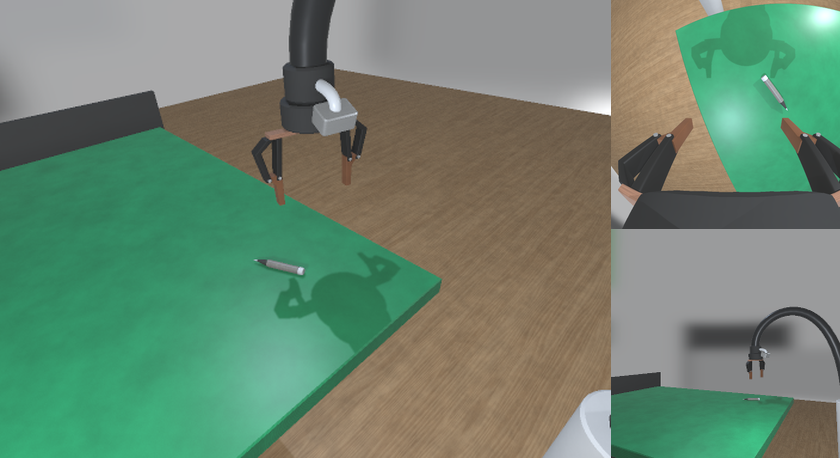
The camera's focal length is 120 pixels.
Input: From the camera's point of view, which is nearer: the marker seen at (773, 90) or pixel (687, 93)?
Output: The marker seen at (773, 90).
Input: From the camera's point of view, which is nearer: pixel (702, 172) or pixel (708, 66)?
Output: Pixel (708, 66).
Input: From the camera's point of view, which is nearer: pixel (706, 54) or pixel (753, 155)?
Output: Pixel (706, 54).
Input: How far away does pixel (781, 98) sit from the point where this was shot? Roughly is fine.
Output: About 20 cm.
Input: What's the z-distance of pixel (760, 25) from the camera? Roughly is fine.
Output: The depth is 17 cm.
